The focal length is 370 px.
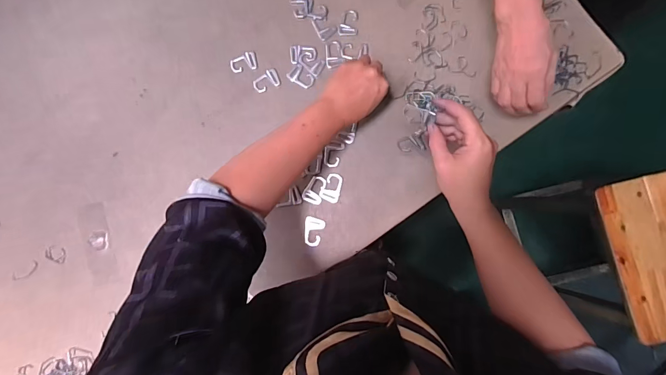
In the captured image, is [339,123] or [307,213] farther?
[307,213]

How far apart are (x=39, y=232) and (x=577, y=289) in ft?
4.70

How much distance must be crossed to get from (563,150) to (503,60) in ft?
3.90

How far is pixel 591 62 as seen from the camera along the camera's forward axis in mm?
573

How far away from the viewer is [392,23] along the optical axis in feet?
1.94

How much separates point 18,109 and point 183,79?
0.987 ft

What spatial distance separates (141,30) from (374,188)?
0.47 metres

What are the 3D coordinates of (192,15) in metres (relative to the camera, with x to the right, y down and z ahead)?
(-0.232, -0.285, 0.615)

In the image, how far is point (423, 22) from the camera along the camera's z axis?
59.1 cm

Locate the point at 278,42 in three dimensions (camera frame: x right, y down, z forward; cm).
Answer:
(-8.9, -23.5, 60.1)

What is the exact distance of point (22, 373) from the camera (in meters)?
0.58

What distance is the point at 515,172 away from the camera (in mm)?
1547

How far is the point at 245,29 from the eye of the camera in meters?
0.61

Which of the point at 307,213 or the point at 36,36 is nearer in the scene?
the point at 307,213

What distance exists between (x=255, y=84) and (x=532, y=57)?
39.9cm

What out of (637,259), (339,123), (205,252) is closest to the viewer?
(205,252)

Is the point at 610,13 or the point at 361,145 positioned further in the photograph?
the point at 610,13

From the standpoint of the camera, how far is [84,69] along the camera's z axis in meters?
0.63

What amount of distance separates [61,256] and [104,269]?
0.08 metres

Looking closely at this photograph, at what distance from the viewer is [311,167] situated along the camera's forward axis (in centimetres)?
58.1

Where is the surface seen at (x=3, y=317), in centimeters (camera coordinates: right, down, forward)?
(-53.6, 21.2, 60.4)

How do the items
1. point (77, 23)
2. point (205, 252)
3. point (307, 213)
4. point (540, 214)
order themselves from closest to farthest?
point (205, 252) → point (307, 213) → point (77, 23) → point (540, 214)

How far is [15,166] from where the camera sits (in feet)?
2.04
